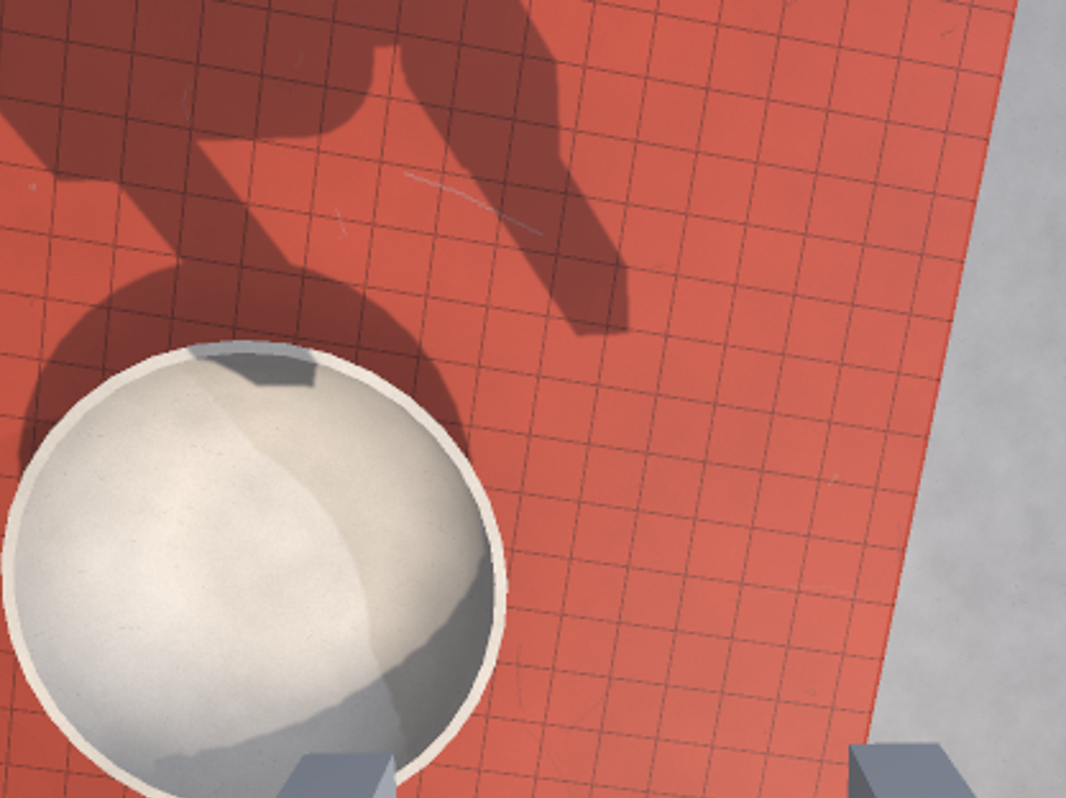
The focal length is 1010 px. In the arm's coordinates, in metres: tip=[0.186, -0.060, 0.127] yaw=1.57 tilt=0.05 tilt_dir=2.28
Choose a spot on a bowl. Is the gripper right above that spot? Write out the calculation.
Bowl: at (251, 574)
Where the gripper would land: (600, 572)
Offset right in the image ≈ -0.098 m
Offset up in the image ≈ 0.004 m
Image right, in the arm's axes = (cos(yaw), sin(yaw)) = (cos(1.57), sin(1.57)) = (0.001, 1.000)
Image up, in the arm's axes = (-sin(yaw), cos(yaw)) = (-1.000, 0.001)
Move = offset right × image right + offset up × image up = -0.098 × (0.001, 1.000) + 0.004 × (-1.000, 0.001) = (-0.004, -0.098) m
New position = tip + move = (0.186, -0.060) + (-0.004, -0.098) = (0.182, -0.158) m
Length of the move = √((-0.004)² + (-0.098)²) = 0.098 m
Lined up (within 0.02 m)? 0.098 ≥ 0.02, so no
